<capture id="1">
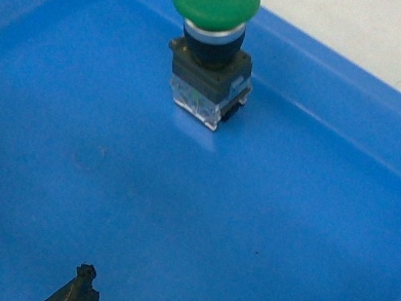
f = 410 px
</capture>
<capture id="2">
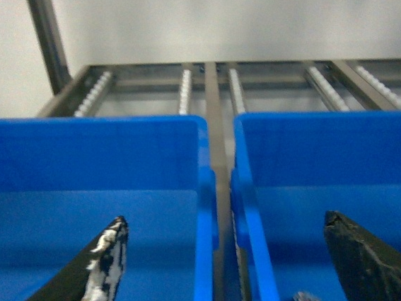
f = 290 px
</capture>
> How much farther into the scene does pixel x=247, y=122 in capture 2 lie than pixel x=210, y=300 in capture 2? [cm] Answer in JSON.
{"result_cm": 22.4}
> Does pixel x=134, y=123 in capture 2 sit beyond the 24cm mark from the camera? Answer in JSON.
{"result": true}
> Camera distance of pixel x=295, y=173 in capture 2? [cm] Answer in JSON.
{"result_cm": 51.4}
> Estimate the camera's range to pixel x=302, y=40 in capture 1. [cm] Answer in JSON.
{"result_cm": 23.3}
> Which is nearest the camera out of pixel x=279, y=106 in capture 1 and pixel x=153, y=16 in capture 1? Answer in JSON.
{"result": "pixel x=279, y=106 in capture 1"}
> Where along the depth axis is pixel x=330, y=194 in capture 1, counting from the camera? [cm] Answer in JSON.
{"result_cm": 21.3}
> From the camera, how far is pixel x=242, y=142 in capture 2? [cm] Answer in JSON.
{"result_cm": 39.8}
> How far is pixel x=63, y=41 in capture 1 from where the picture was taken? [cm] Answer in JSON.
{"result_cm": 26.9}
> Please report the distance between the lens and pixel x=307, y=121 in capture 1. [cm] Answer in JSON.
{"result_cm": 23.8}
